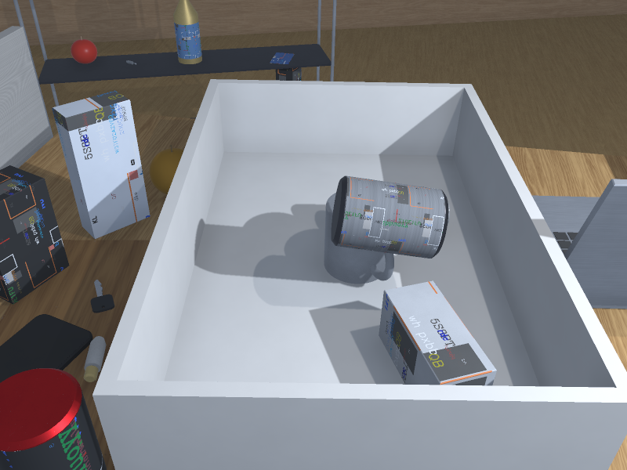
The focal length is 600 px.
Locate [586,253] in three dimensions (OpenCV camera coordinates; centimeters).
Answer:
(27.7, 1.9, 60.9)

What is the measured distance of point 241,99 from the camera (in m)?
0.92

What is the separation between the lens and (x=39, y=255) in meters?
0.69

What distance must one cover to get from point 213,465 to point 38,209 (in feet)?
1.19

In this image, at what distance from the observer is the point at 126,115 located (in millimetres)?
737

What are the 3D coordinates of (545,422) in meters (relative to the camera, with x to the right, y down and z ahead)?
(0.174, 0.141, 0.451)

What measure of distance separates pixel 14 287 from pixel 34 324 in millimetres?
60

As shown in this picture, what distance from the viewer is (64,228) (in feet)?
2.65

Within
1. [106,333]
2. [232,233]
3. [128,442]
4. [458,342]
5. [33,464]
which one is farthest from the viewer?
[232,233]

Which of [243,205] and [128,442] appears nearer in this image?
[128,442]

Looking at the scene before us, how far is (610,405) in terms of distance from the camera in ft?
1.44

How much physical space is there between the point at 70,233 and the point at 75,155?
13.0 cm

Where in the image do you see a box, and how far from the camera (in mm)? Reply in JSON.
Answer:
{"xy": [430, 339], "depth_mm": 555}

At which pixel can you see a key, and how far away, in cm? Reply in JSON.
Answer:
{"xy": [101, 300], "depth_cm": 68.6}

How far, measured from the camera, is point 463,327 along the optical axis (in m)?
0.57

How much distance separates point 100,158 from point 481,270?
0.49 metres

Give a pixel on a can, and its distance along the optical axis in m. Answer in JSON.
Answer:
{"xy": [389, 217], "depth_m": 0.596}

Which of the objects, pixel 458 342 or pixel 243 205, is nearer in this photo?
pixel 458 342

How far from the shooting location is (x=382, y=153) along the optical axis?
0.98 meters

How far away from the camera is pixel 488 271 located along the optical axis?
2.431ft

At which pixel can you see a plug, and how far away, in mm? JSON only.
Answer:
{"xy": [94, 359], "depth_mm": 599}
